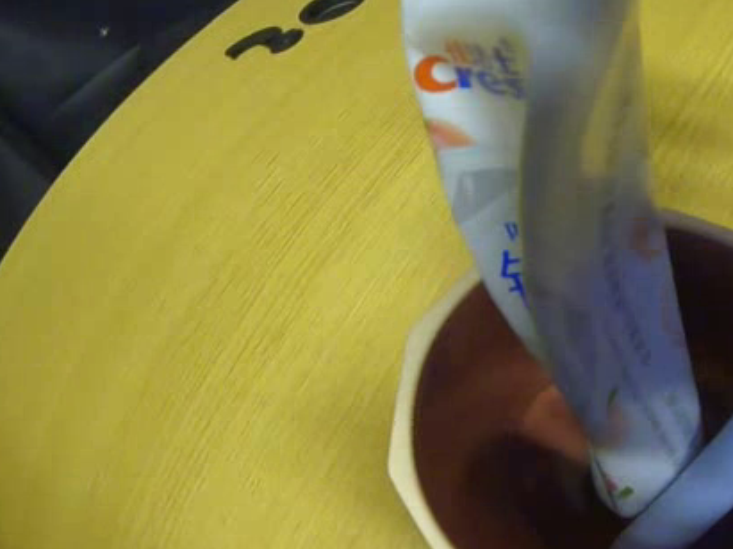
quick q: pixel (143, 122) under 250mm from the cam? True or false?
false

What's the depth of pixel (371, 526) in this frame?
206mm

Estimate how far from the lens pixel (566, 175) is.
67mm

